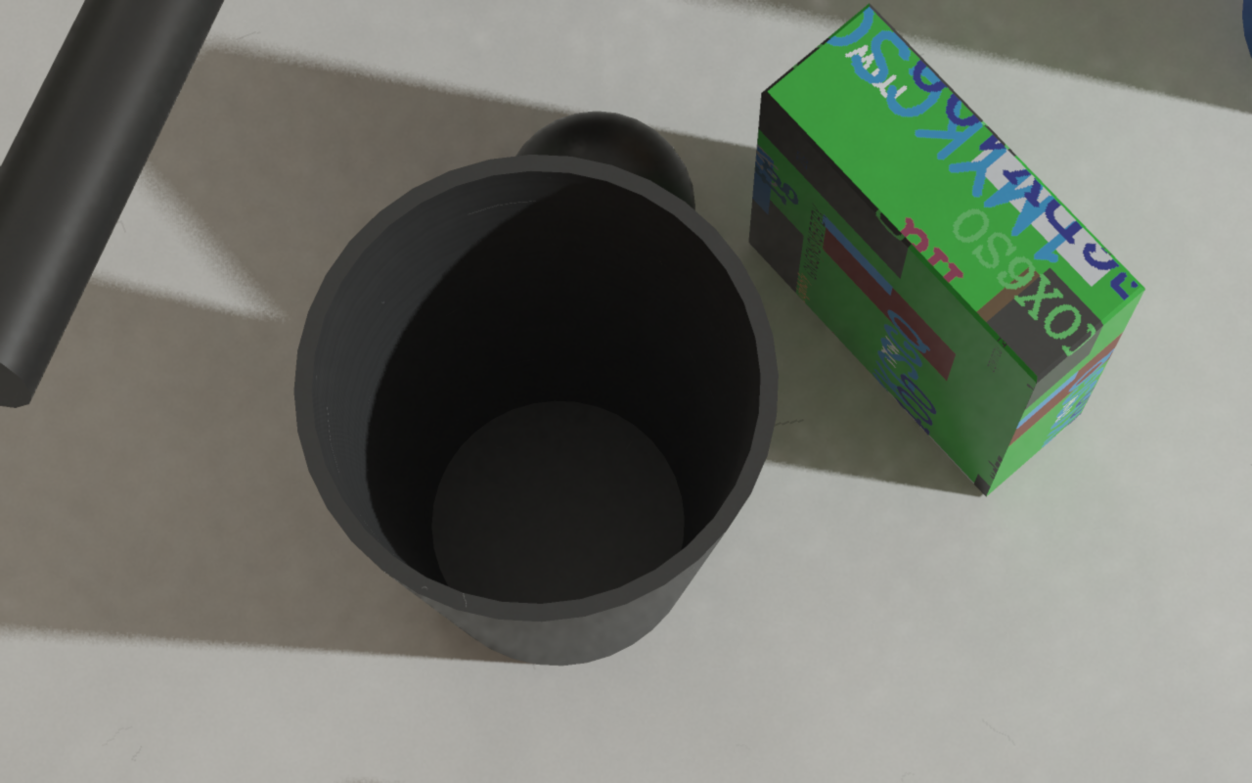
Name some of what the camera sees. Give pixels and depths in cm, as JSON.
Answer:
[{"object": "cup", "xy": [538, 400], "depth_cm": 60.5}]

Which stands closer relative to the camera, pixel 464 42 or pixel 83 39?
pixel 83 39

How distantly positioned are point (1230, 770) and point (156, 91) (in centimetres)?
25.0

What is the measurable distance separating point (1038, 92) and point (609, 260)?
0.436ft

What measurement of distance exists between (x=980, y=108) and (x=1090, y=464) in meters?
0.08

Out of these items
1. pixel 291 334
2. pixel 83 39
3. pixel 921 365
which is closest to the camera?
pixel 83 39

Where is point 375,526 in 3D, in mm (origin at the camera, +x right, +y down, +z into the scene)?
(-44, 24, 521)

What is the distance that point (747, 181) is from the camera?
0.62 m

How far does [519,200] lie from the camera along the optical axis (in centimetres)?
51.9

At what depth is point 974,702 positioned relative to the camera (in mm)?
593

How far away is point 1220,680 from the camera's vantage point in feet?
1.95

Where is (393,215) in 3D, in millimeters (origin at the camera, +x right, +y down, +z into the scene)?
(-40, -30, 507)

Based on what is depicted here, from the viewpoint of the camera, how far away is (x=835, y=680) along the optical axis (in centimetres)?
59.4

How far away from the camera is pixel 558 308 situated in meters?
0.56

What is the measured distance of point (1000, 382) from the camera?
538mm

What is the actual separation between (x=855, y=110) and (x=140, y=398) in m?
0.17

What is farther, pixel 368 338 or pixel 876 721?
pixel 876 721

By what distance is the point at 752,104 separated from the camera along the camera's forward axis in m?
0.63
